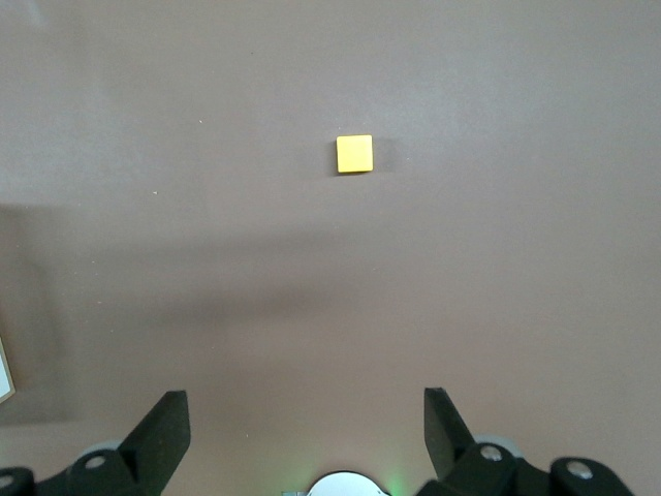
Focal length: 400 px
the point at <518, 481> depth ... 9.8 centimetres
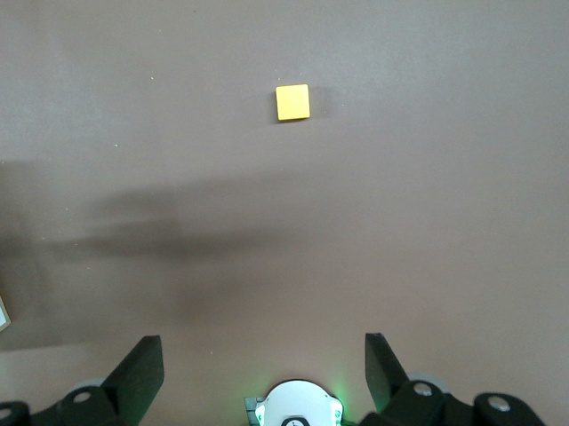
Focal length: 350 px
the point at <237, 69> depth ... 56.5 centimetres
